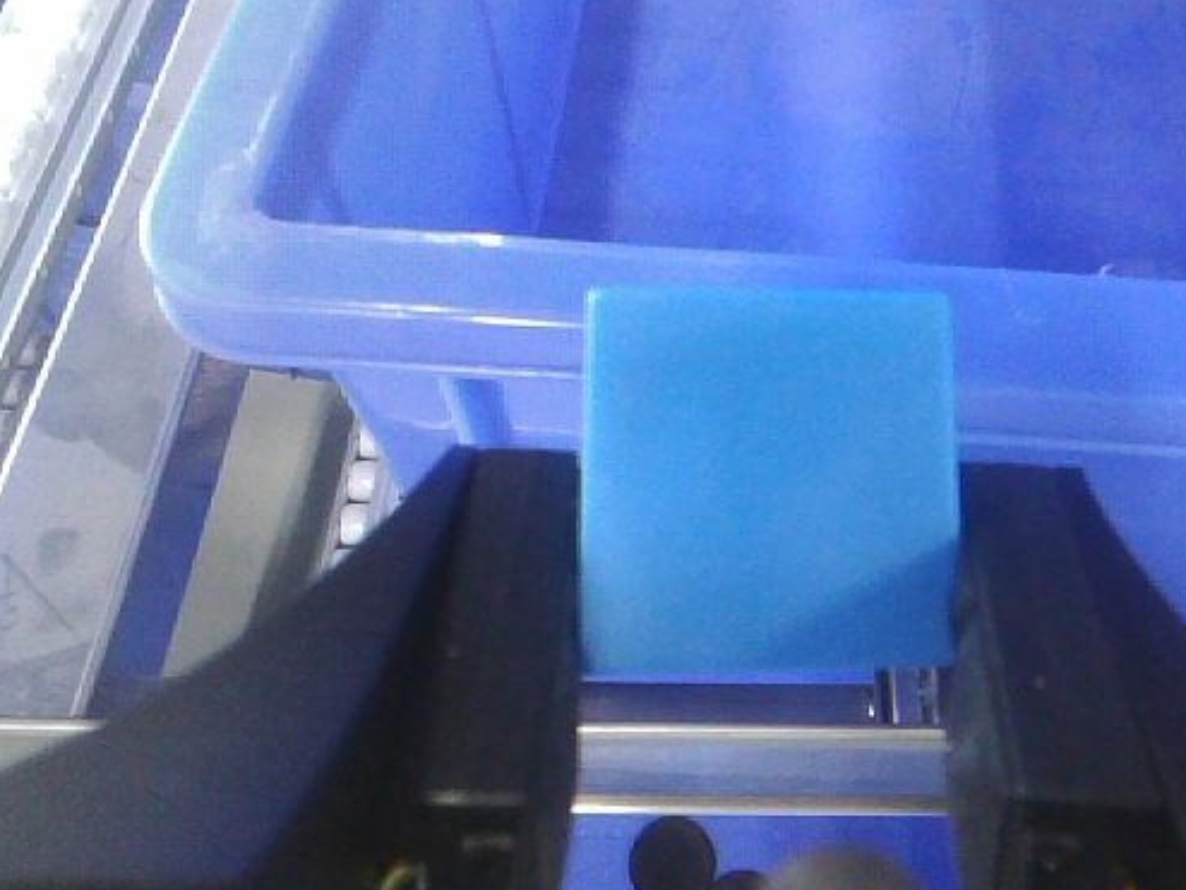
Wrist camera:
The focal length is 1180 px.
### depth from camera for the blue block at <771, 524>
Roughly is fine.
10 centimeters

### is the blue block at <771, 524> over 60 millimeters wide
no

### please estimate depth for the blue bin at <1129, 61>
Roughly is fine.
45 centimeters

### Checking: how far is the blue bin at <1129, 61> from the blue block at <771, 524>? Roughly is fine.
39 centimeters

